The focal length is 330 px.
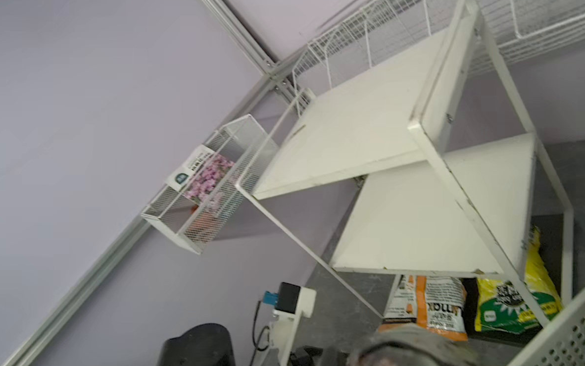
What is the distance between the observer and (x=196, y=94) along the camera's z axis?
0.84m

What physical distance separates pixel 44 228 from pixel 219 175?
313 mm

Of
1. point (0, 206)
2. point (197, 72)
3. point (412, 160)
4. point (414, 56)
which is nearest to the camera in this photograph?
point (412, 160)

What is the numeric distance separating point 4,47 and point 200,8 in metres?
0.39

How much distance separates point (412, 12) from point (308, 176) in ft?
1.26

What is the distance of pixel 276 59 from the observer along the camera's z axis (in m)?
0.93

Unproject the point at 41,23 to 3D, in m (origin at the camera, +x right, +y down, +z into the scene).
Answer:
(-0.470, -0.285, 0.708)

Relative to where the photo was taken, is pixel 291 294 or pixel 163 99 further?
pixel 163 99

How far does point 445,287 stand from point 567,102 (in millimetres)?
358

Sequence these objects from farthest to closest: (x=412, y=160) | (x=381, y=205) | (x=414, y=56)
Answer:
(x=381, y=205) > (x=414, y=56) > (x=412, y=160)

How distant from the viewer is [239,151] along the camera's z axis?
0.79 m

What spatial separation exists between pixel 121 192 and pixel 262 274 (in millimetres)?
357

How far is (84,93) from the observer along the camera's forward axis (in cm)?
73.0

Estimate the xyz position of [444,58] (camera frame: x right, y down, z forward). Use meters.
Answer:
(0.139, -0.106, 0.286)

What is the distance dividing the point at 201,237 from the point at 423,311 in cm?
41.4

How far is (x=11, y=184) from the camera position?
66.6 centimetres

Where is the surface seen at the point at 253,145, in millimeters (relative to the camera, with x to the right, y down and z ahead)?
(-77, -74, 720)

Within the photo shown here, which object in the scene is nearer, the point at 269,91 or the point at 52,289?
the point at 52,289

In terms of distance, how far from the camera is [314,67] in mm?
825

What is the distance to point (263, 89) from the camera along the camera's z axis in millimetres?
899

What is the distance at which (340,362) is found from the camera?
0.289 feet

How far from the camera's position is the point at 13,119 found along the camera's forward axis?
67.6 centimetres

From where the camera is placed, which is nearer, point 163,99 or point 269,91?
point 163,99
